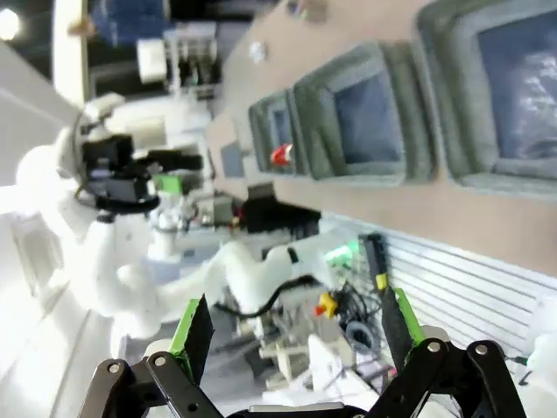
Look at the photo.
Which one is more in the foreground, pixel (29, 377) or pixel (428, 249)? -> pixel (428, 249)
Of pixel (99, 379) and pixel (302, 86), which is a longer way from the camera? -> pixel (302, 86)
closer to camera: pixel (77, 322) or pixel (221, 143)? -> pixel (221, 143)
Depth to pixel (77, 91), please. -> ~459 cm
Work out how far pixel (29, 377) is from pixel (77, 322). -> ~135 cm
